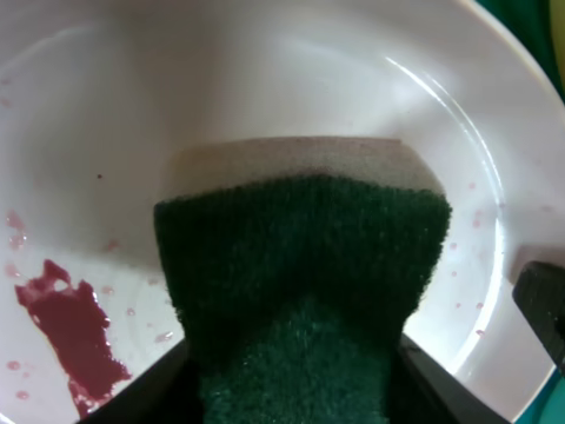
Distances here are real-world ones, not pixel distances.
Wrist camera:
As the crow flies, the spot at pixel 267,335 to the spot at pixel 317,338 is 1 cm.
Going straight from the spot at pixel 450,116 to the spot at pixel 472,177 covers 2 cm.
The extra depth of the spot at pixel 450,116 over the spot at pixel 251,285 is 2 cm.
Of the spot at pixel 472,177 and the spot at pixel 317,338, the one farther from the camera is the spot at pixel 472,177.
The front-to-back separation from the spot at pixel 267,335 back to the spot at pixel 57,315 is 3 cm.
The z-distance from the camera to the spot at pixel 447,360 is 13 cm.
